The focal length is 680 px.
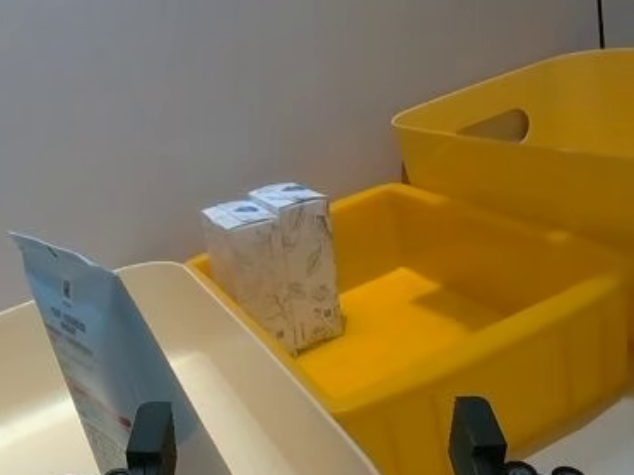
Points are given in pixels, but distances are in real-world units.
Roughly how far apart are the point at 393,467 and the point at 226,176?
26.6cm

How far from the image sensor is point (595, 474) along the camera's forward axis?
0.979 ft

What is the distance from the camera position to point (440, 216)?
466mm

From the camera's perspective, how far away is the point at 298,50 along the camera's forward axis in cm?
49.0

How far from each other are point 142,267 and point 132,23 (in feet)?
0.525

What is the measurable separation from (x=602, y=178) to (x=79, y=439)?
34.3 cm

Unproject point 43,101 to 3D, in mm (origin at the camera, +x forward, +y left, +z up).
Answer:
(428, 174, 86)

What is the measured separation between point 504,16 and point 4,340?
45.0 centimetres

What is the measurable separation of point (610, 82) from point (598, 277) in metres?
0.303

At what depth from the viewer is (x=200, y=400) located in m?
0.427

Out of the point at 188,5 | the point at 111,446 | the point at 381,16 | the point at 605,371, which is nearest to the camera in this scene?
the point at 111,446

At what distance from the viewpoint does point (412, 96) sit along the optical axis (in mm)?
536

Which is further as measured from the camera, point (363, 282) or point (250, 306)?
point (363, 282)

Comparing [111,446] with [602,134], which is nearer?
[111,446]

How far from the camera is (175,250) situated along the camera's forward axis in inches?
19.02

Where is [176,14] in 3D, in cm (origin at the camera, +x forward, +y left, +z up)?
(45.1, 9.2, 14.6)

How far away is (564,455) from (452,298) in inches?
6.86

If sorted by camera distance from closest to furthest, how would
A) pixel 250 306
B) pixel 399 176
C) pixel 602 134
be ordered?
pixel 250 306 → pixel 399 176 → pixel 602 134

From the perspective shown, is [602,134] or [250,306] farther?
[602,134]

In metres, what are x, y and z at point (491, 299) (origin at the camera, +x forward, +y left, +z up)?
(0.443, -0.114, -0.041)

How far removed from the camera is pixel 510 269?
0.413m

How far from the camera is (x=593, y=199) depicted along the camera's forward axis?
346 mm

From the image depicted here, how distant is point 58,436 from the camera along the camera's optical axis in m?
0.428
